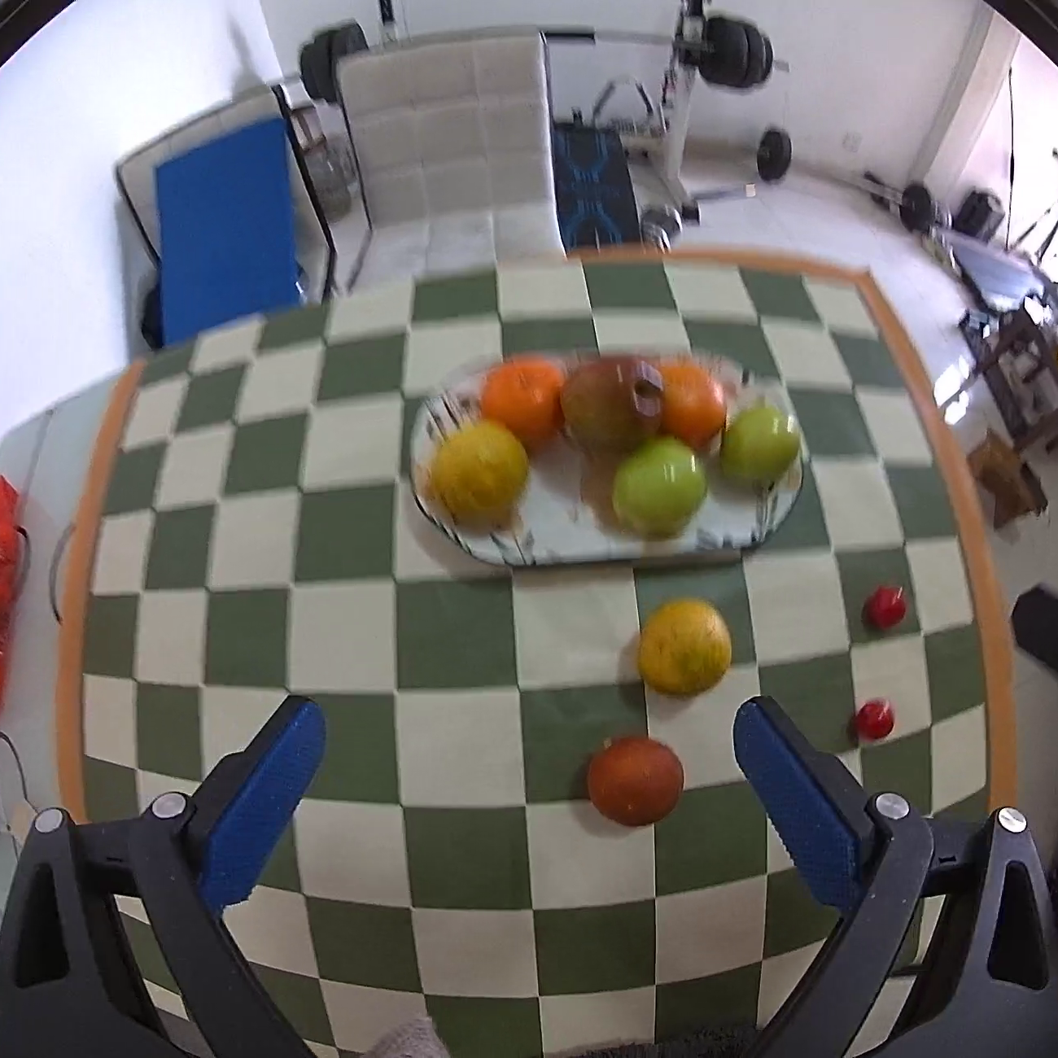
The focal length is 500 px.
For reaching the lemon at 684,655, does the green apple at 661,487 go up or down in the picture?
down
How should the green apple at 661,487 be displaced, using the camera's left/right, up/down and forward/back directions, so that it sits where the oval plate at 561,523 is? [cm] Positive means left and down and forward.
5.5, 1.9, 4.5
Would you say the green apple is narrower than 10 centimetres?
yep
